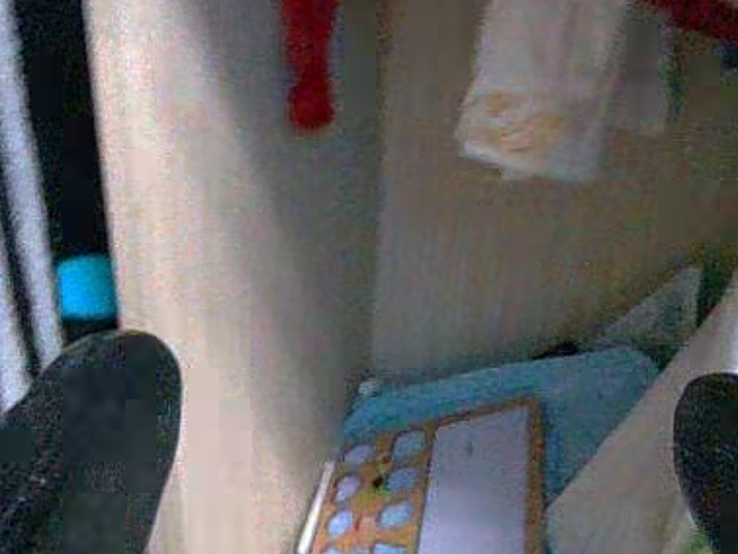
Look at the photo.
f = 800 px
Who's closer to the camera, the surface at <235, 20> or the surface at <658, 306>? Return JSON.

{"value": "surface at <235, 20>"}

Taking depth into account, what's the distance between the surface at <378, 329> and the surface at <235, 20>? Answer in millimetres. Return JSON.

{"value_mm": 410}

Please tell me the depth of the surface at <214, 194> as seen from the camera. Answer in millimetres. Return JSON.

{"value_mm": 461}

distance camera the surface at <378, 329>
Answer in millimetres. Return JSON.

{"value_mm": 799}

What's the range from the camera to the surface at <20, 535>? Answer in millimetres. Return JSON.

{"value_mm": 61}

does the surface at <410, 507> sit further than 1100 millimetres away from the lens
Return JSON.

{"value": false}

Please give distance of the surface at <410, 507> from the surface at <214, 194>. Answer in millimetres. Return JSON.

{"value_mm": 334}

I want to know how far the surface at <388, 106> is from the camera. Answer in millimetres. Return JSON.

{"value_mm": 707}

